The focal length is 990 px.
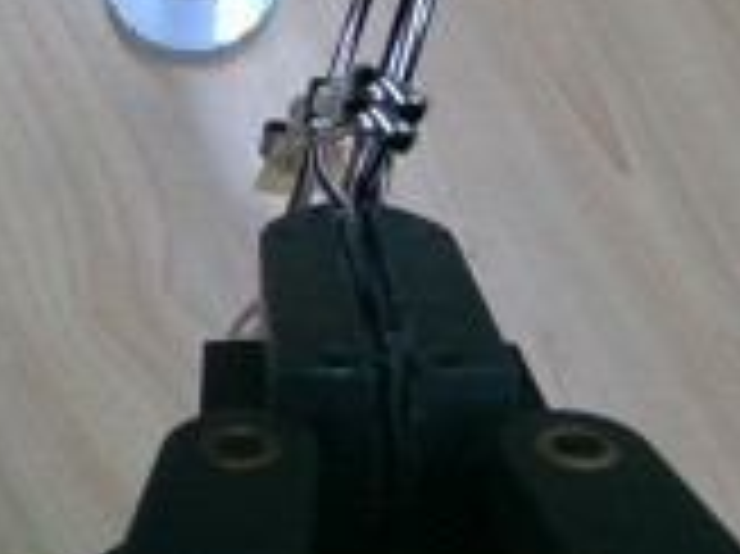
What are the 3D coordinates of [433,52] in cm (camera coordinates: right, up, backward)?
(2.1, 7.7, -34.0)

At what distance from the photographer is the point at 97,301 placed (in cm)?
31.5

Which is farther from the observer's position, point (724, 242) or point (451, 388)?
point (724, 242)

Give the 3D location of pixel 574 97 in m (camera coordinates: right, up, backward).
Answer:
(0.070, 0.063, -0.349)

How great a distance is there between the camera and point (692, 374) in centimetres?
35.3

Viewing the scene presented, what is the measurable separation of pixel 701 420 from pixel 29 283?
230mm

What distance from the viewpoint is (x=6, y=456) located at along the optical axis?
30.7cm

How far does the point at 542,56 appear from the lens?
1.140 feet

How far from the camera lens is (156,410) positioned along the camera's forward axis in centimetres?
31.8

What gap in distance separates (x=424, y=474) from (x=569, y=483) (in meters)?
0.016

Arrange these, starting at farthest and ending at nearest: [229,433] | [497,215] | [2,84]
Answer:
[497,215] → [2,84] → [229,433]

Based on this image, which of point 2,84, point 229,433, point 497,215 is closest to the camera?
point 229,433

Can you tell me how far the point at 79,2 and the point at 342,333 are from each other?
265mm

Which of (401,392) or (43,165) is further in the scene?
(43,165)

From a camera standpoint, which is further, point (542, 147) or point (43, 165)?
point (542, 147)

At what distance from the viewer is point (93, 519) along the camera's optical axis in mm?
312

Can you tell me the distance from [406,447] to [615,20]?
0.981ft

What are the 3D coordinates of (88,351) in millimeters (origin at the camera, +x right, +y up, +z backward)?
(-91, -24, -314)

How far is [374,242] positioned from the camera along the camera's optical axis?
0.123 m

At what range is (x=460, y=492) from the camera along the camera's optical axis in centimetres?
8.6

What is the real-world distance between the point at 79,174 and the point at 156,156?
26 mm

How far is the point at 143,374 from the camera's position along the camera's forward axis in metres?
0.317

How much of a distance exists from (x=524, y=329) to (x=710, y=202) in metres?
0.081
